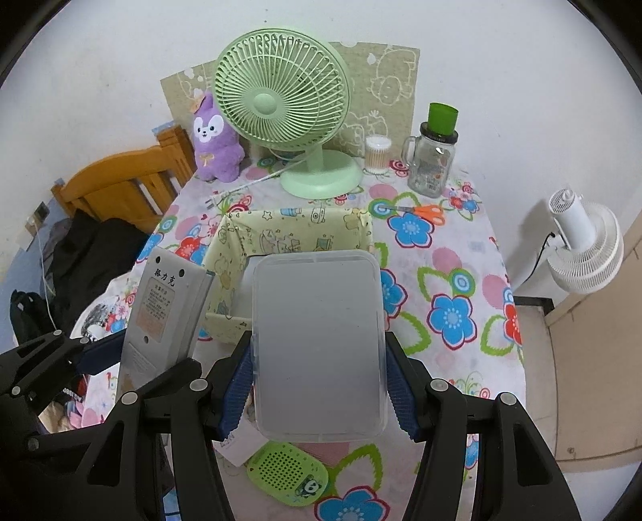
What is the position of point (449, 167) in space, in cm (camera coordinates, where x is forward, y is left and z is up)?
(38.0, -23.9, 19.7)

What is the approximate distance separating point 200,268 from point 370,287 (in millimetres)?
80

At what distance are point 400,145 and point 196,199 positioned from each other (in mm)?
492

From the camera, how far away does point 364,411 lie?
0.089 meters

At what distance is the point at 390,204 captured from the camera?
0.438 m

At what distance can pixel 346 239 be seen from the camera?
0.326m

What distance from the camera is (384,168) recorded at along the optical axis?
1.601ft

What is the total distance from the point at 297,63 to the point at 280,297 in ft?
0.941

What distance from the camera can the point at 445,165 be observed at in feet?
1.233

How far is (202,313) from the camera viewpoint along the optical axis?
11.4cm

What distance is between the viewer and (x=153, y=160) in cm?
54.3

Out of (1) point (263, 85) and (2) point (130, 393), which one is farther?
(1) point (263, 85)

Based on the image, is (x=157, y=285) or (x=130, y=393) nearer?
(x=130, y=393)

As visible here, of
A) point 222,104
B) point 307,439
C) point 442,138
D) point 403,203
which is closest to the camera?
point 307,439

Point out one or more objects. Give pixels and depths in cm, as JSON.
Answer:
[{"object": "flowered tabletop", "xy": [441, 289], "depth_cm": 33.4}, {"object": "yellow paper-lined box", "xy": [297, 229], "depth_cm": 32.0}, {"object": "table", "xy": [450, 257], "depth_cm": 36.4}, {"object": "green fan", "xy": [281, 96], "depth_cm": 25.9}, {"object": "frosted plastic lid", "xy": [317, 341], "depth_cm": 9.8}, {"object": "green perforated case", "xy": [287, 471], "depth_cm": 21.2}]

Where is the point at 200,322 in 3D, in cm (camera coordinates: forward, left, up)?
(11.4, 6.0, -2.5)

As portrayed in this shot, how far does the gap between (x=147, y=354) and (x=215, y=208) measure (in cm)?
43.0

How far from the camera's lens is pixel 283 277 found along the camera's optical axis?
0.107 metres
